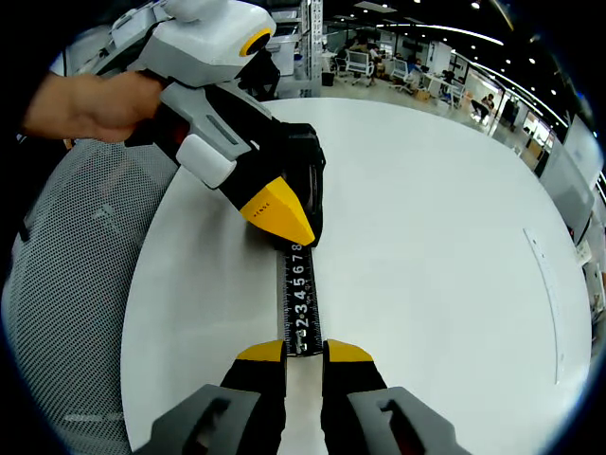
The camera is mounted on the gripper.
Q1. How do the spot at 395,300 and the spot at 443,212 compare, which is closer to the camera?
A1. The spot at 395,300 is closer.

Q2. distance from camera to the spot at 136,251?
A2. Approximately 0.193 m.

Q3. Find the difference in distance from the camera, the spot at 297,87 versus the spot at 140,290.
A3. Roughly 0.682 m.

